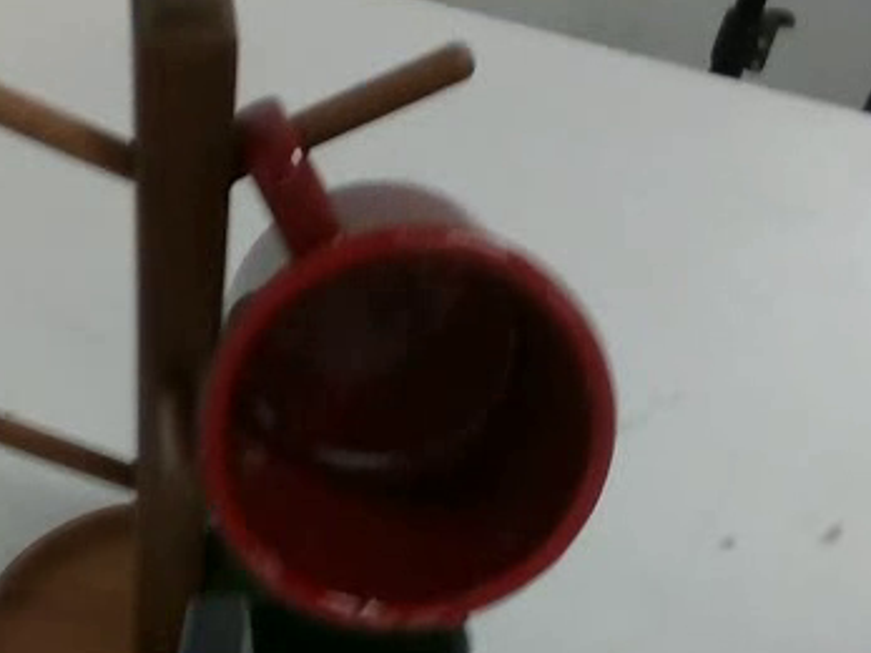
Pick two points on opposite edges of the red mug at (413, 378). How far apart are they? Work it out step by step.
Actual size ≈ 9.8 cm
Endpoints: (382, 630), (433, 223)
Apparent size = √((433 − 382)² + (630 − 223)²) = 410 px
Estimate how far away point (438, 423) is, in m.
0.445
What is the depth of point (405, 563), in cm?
39.1
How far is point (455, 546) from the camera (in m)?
0.396
